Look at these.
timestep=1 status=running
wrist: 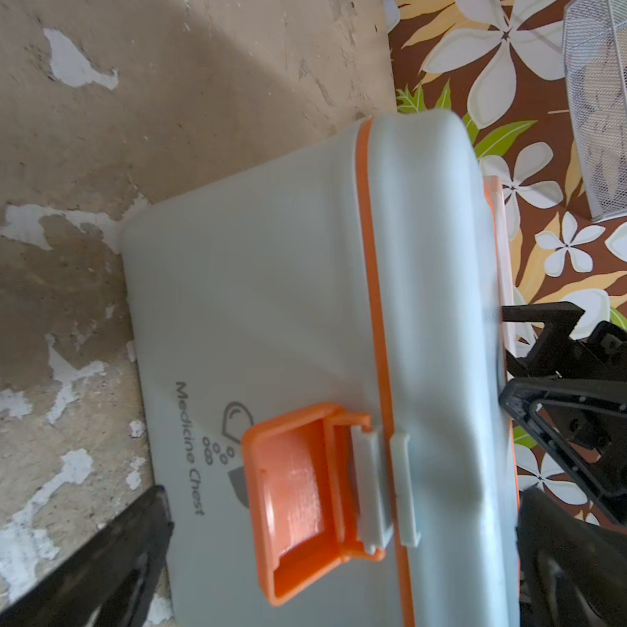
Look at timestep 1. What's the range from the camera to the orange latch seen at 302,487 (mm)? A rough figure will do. 105 millimetres
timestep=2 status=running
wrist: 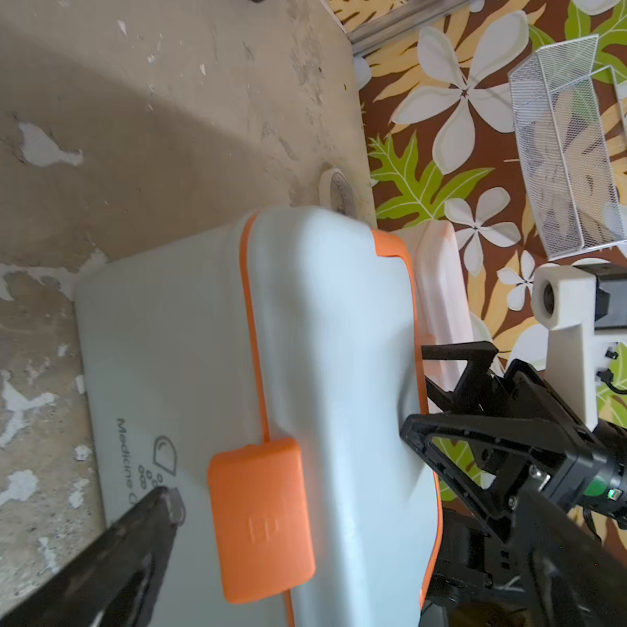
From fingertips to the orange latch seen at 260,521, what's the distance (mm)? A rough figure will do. 42 millimetres
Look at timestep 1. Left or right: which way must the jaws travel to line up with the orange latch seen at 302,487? left
